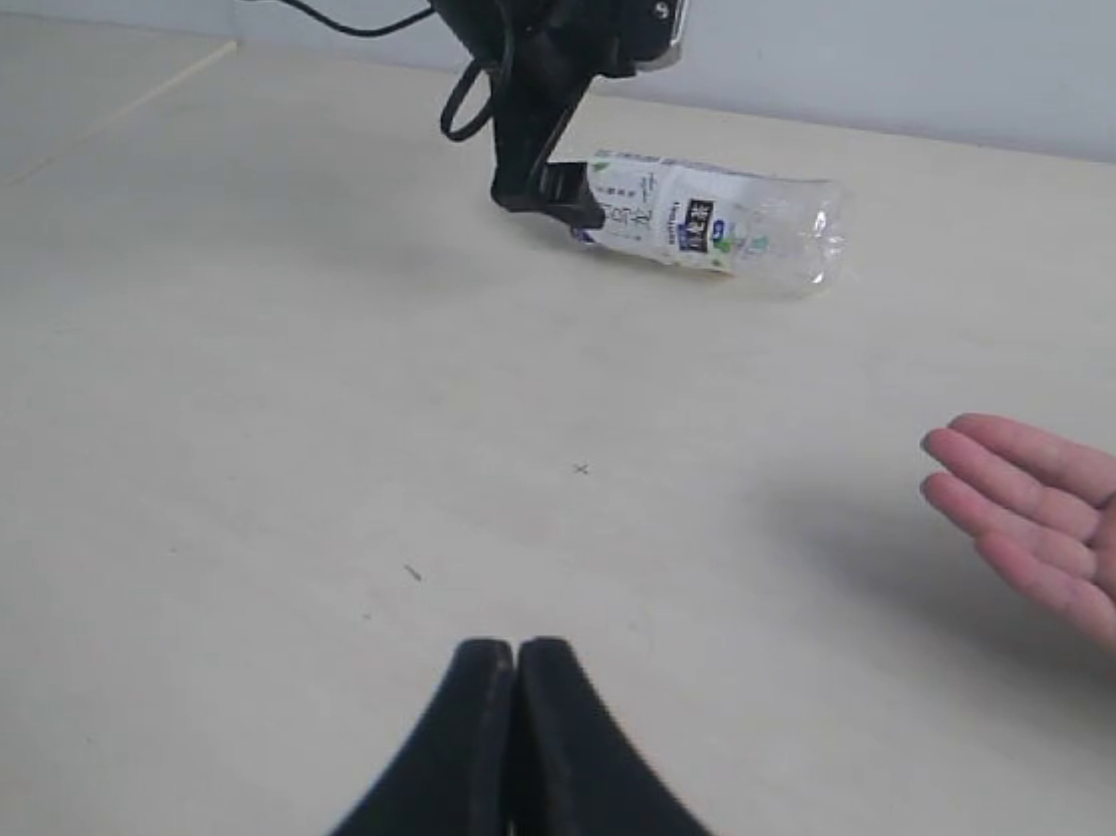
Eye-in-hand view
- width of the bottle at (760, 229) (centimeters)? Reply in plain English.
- For the bottle at (760, 229), the width is 5.8 cm.
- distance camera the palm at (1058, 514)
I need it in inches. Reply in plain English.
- The z-distance from the camera to the palm at (1058, 514) is 14.2 in.
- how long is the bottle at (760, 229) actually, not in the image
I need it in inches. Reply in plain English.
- The maximum extent of the bottle at (760, 229) is roughly 5.6 in.
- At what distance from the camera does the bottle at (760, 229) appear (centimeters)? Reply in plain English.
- The camera is separated from the bottle at (760, 229) by 57.5 cm.
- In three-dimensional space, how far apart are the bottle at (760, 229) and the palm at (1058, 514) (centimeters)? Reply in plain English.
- The vector from the bottle at (760, 229) to the palm at (1058, 514) has a length of 26.6 cm.
